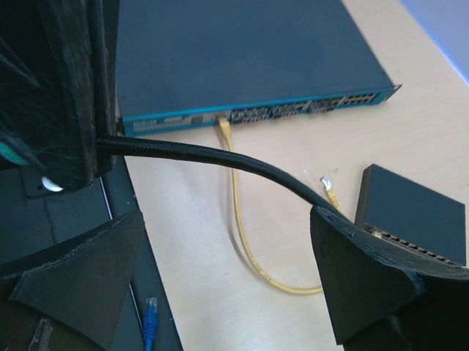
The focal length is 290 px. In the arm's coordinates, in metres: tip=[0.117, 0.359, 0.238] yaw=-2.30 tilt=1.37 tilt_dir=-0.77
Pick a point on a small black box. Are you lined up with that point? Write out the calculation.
Small black box: at (414, 212)
Going straight down, the gripper lands at: (192, 279)
Error right in the picture ≈ 0.305 m
Error up in the picture ≈ 0.094 m
Picture right, in the arm's axes = (cos(yaw), sin(yaw)) = (cos(-2.30), sin(-2.30)) = (-0.666, -0.746)
Picture up, in the arm's axes = (-sin(yaw), cos(yaw)) = (0.746, -0.666)
Move = error right × picture right + error up × picture up = 0.305 × (-0.666, -0.746) + 0.094 × (0.746, -0.666) = (-0.133, -0.290) m
Goal = tip + move = (0.117, 0.359) + (-0.133, -0.290) = (-0.016, 0.069) m
Distance to move = √((-0.133)² + (-0.290)²) = 0.319 m
Lined up (within 0.02 m)? 0.319 ≥ 0.02, so no
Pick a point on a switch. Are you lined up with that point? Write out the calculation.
Switch: at (242, 51)
Going straight down, the gripper lands at: (192, 279)
Error right in the picture ≈ 0.049 m
Error up in the picture ≈ 0.325 m
Picture right, in the arm's axes = (cos(yaw), sin(yaw)) = (cos(-2.30), sin(-2.30)) = (-0.666, -0.746)
Picture up, in the arm's axes = (-sin(yaw), cos(yaw)) = (0.746, -0.666)
Move = error right × picture right + error up × picture up = 0.049 × (-0.666, -0.746) + 0.325 × (0.746, -0.666) = (0.210, -0.253) m
Goal = tip + move = (0.117, 0.359) + (0.210, -0.253) = (0.327, 0.106) m
Distance to move = √(0.210² + (-0.253)²) = 0.329 m
Lined up (within 0.02 m)? 0.329 ≥ 0.02, so no
